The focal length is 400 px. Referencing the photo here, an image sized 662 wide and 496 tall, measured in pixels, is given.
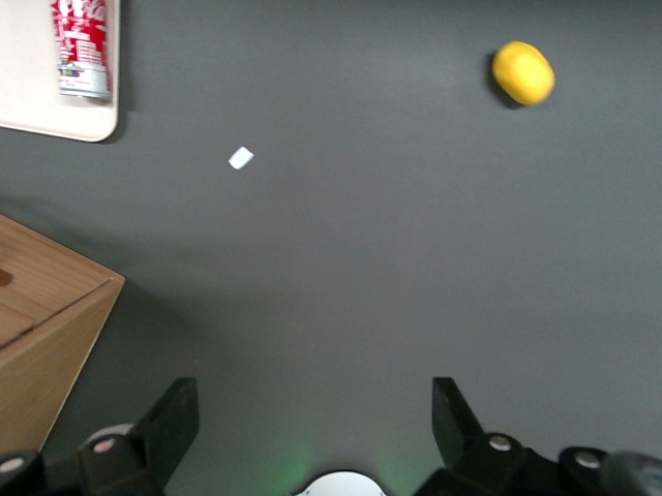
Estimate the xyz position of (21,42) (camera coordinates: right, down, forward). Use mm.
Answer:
(-382, -250, 481)

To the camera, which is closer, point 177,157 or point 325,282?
point 177,157

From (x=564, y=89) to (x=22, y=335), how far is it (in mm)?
702

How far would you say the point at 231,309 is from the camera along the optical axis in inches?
23.01

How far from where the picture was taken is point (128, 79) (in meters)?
0.50

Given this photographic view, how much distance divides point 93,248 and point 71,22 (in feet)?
0.92

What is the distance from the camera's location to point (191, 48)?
1.604 ft

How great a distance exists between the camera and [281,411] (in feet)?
2.09

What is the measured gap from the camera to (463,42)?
504mm

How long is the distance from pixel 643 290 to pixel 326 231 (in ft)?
1.65

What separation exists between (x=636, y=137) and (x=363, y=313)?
0.46 meters

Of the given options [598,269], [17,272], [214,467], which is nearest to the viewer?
[17,272]

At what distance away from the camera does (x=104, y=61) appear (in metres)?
0.48

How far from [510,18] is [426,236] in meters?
0.30

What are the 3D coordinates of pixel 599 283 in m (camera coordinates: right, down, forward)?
(0.404, 0.054, 0.606)

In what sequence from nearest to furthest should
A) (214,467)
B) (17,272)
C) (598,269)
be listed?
(17,272)
(598,269)
(214,467)

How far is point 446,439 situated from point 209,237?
48.8cm

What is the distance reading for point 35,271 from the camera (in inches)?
18.87

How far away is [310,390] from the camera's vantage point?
62.8 centimetres

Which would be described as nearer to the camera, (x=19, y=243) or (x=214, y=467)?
(x=19, y=243)

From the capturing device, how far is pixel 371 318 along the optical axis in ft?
1.97

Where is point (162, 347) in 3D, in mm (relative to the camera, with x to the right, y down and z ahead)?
(-259, 149, 596)

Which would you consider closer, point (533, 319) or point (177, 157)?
point (177, 157)
